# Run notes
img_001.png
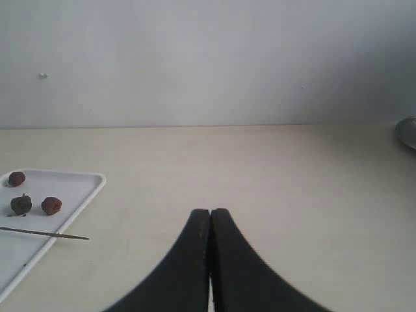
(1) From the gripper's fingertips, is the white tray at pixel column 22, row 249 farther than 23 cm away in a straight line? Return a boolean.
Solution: True
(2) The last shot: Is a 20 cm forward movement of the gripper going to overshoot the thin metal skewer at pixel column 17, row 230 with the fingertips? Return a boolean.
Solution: False
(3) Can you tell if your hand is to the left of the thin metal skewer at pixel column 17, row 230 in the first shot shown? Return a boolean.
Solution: False
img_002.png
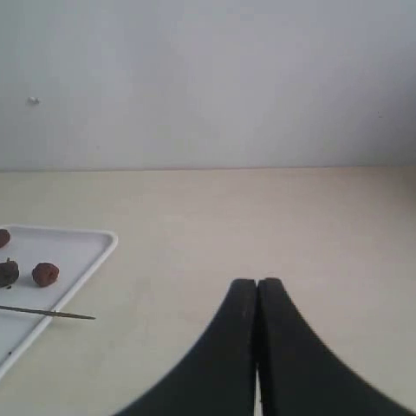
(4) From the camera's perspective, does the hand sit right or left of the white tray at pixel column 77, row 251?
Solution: Right.
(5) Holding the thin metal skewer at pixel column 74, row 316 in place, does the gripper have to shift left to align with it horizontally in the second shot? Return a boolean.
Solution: True
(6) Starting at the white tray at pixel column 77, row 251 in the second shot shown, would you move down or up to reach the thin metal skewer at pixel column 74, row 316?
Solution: Down.
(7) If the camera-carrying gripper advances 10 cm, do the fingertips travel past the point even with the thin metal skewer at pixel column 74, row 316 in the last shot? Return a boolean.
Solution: False
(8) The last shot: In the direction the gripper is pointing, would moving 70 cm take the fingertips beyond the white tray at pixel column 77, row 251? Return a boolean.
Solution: True
